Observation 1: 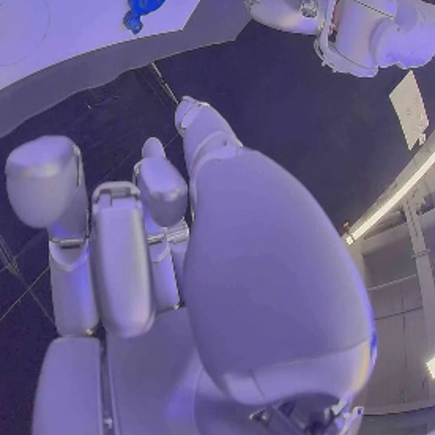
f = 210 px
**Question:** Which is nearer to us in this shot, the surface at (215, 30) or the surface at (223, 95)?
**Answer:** surface at (215, 30)

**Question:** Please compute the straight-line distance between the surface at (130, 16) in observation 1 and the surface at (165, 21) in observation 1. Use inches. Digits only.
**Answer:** 3.9

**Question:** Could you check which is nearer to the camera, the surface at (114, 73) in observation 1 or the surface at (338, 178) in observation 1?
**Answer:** surface at (114, 73) in observation 1

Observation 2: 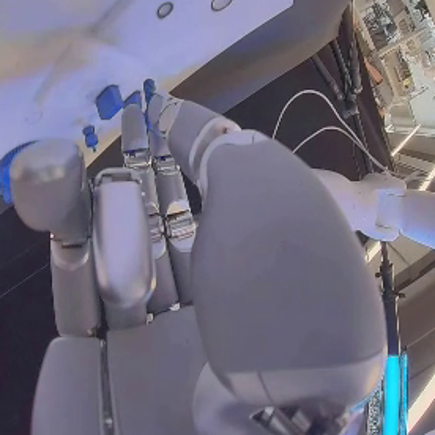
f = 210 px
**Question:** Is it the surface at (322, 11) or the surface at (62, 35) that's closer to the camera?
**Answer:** surface at (62, 35)

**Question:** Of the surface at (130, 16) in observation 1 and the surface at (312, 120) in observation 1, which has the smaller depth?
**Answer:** surface at (130, 16) in observation 1

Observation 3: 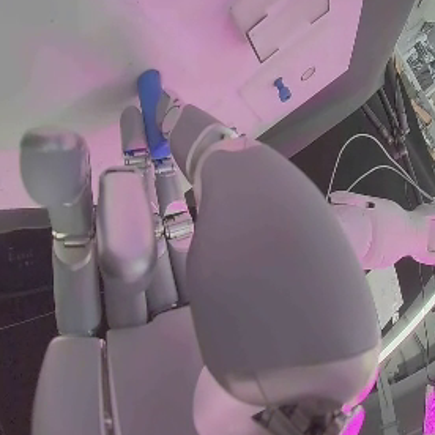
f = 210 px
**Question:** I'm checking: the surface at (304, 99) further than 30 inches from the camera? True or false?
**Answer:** false

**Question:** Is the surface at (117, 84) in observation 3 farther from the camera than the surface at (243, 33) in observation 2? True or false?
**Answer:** false

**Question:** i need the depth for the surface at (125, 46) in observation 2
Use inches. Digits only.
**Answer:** 4.9

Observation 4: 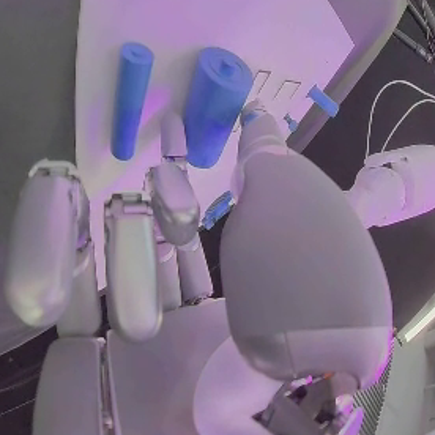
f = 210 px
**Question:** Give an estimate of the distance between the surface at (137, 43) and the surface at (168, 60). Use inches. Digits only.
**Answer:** 0.9

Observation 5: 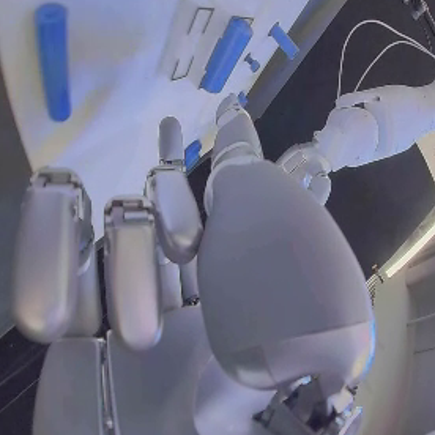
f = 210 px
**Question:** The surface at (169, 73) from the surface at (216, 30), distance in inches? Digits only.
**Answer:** 1.8

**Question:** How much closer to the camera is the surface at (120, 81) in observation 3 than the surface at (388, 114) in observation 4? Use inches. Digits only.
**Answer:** 16.4

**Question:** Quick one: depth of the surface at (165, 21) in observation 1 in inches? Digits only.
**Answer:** 10.8

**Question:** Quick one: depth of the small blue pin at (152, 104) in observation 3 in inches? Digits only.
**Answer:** 4.7

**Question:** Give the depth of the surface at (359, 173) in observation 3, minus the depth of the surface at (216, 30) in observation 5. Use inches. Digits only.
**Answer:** 19.7

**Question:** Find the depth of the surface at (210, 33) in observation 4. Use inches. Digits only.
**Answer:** 3.7

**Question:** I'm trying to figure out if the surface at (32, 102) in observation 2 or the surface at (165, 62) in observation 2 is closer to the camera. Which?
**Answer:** surface at (32, 102) in observation 2

